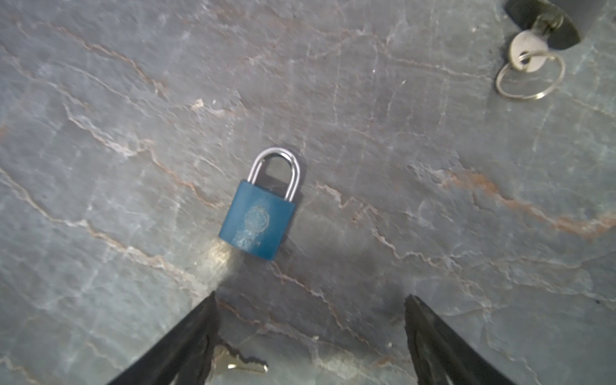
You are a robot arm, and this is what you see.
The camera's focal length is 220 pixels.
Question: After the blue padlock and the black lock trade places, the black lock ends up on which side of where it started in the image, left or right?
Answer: Left.

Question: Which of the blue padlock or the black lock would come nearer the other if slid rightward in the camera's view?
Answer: The blue padlock.

